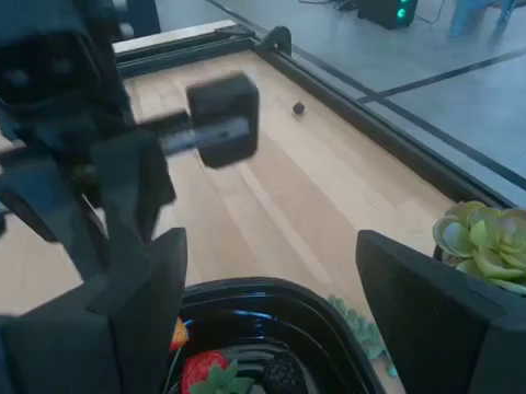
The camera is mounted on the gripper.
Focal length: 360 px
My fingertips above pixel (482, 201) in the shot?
No.
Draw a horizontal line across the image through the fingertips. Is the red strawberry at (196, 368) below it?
Yes.
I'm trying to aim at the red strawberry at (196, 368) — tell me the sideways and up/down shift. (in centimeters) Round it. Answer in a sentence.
Jog 4 cm left and 11 cm down.
